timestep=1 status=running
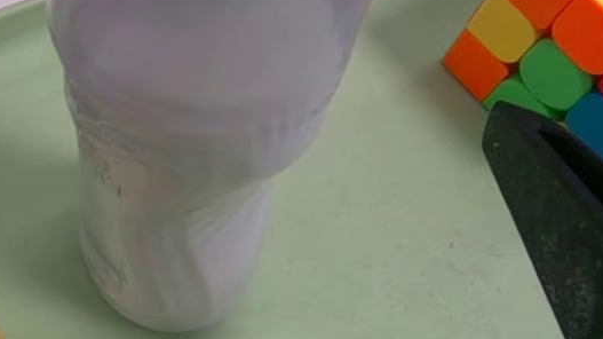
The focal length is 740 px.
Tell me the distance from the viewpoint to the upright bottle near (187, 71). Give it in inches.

Maybe 3.1 in.

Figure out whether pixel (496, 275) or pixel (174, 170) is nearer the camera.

Pretty sure it's pixel (174, 170).

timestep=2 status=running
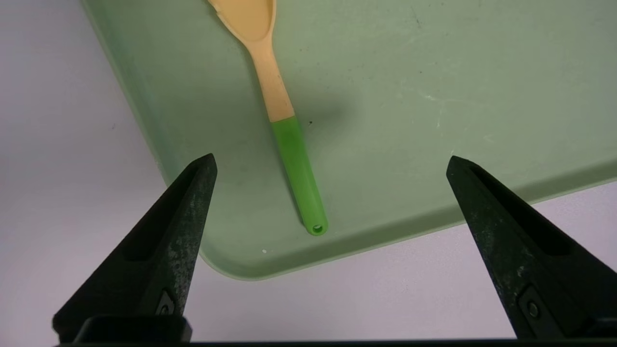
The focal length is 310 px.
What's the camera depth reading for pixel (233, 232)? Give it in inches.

Its depth is about 7.8 in.

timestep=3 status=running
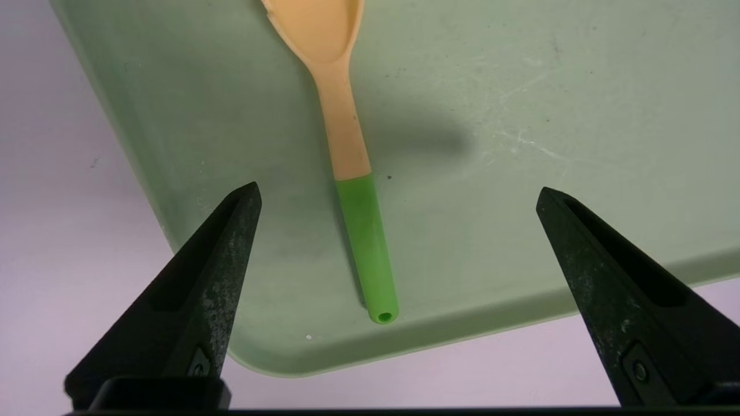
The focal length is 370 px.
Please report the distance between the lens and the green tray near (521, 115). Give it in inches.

The depth is 5.8 in.

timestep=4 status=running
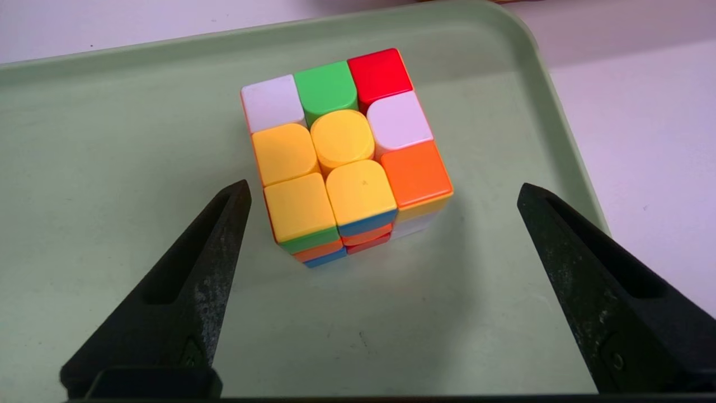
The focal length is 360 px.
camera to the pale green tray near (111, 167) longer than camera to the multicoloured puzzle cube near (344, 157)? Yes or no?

yes

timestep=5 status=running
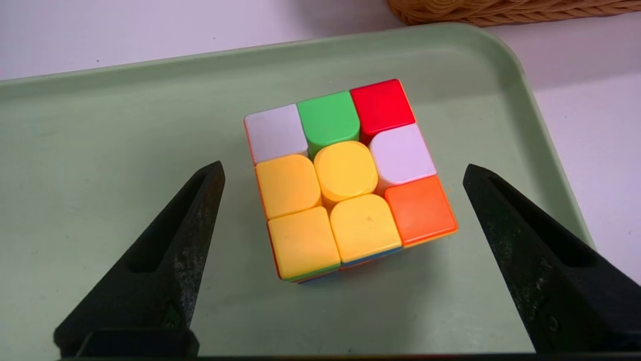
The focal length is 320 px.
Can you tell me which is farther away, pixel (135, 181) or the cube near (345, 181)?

Pixel (135, 181) is the more distant one.

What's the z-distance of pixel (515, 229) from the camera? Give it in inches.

Roughly 3.6 in from the viewpoint.

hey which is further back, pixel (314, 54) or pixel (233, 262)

That would be pixel (314, 54).

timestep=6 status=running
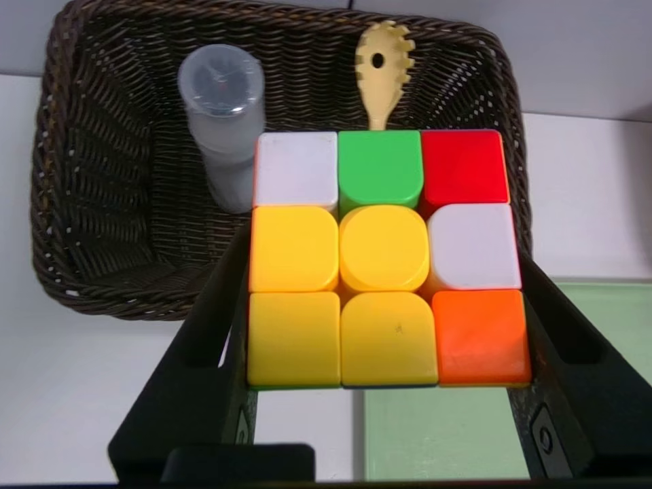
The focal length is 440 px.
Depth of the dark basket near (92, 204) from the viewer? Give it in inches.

The dark basket near (92, 204) sits about 11.1 in away.

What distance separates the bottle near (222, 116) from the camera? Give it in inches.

Roughly 8.1 in from the viewpoint.

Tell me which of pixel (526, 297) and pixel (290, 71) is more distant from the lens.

It would be pixel (290, 71).

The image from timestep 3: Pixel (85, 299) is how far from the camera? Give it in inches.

Roughly 6.3 in.

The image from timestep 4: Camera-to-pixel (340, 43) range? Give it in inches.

I'd estimate 7.5 in.

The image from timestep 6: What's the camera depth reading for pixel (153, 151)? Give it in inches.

I'd say 14.1 in.

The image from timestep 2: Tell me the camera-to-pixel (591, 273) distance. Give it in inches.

2.8 in from the camera.

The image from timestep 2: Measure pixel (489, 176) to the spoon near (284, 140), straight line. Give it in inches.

Around 4.0 in.

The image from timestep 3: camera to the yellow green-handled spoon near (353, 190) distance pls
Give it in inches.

The yellow green-handled spoon near (353, 190) sits about 5.4 in away.

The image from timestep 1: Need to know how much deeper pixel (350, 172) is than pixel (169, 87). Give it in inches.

Estimated 5.5 in.

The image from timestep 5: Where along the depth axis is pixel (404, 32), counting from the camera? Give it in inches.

Maybe 6.9 in.

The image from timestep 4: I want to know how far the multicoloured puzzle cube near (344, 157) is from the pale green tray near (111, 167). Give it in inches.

About 5.1 in apart.

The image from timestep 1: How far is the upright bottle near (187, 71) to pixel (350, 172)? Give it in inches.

I get 5.7 in.

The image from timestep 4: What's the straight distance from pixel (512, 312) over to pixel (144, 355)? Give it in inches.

It comes to 5.4 in.

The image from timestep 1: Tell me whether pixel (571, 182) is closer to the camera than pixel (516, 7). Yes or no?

yes

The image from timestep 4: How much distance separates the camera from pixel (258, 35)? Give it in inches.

7.2 in or so.

